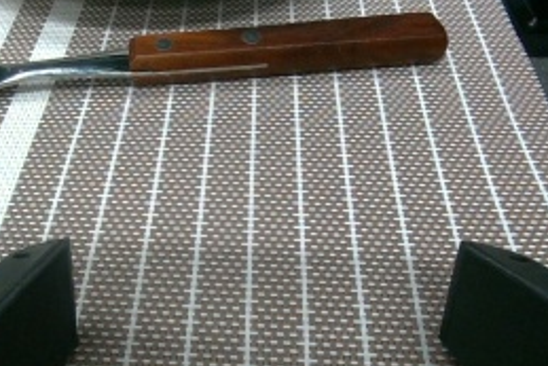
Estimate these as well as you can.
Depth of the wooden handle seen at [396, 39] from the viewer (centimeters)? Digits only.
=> 14.0
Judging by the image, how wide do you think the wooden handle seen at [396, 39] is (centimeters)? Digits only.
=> 1.5
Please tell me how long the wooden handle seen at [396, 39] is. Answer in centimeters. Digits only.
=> 9.7
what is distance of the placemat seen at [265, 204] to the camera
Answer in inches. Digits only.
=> 4.7
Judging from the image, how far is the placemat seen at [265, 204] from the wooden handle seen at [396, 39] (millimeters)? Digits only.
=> 70
